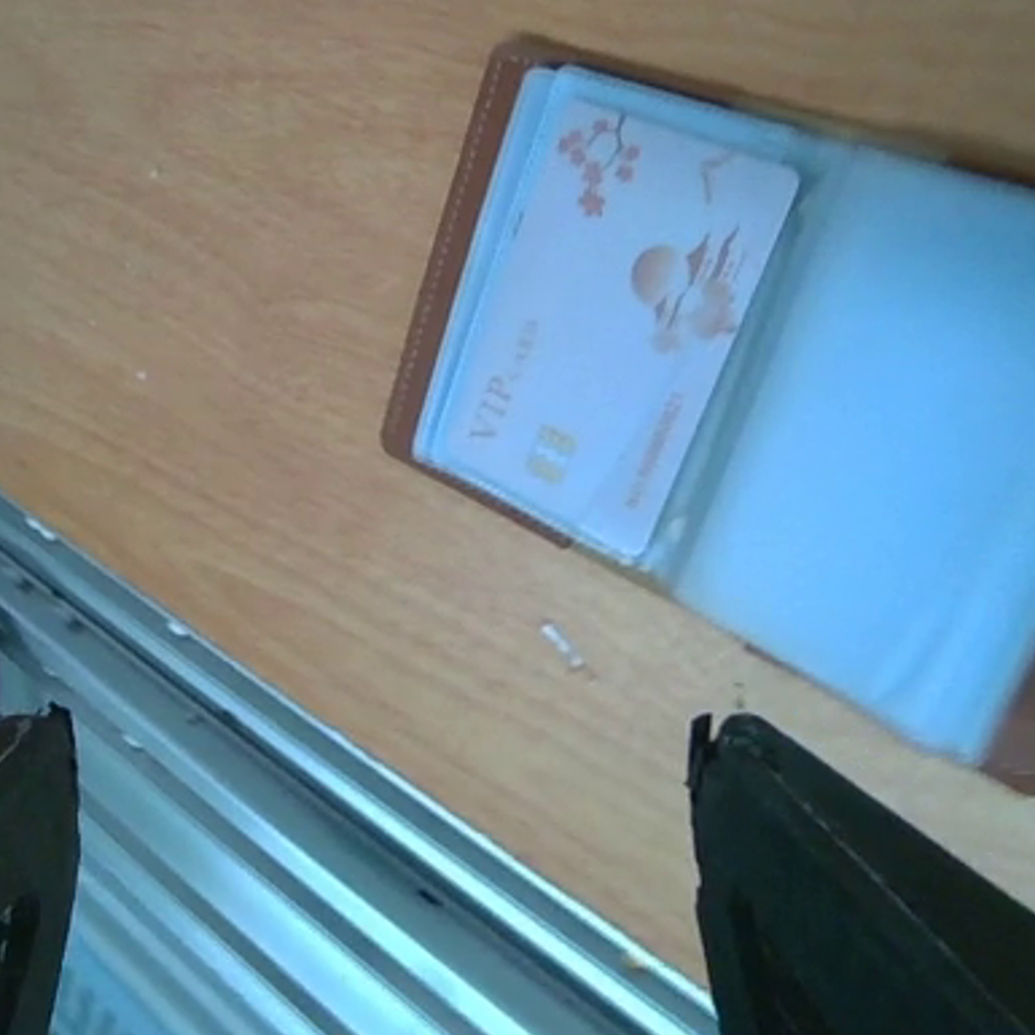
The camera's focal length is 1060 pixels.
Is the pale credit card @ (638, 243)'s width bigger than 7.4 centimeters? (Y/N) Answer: N
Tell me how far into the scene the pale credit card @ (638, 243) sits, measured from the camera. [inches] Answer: It's about 8.6 inches away.
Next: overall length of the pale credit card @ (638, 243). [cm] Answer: Looks like 8.7 centimeters.
